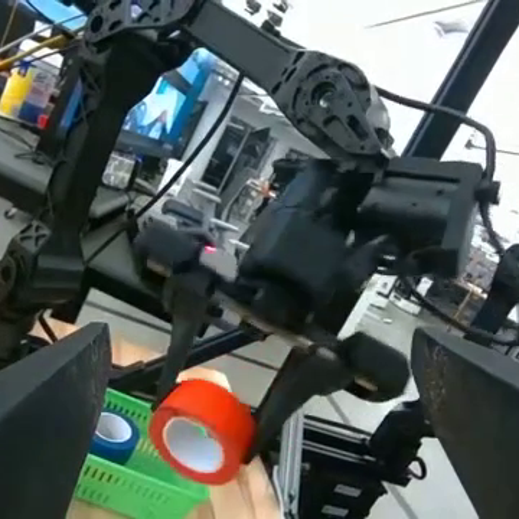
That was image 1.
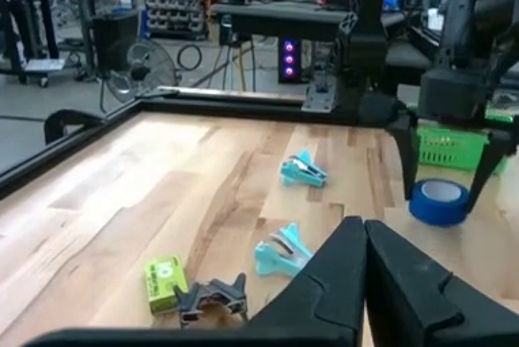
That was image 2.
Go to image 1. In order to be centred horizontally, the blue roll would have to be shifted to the right.
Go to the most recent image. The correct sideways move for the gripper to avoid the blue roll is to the left.
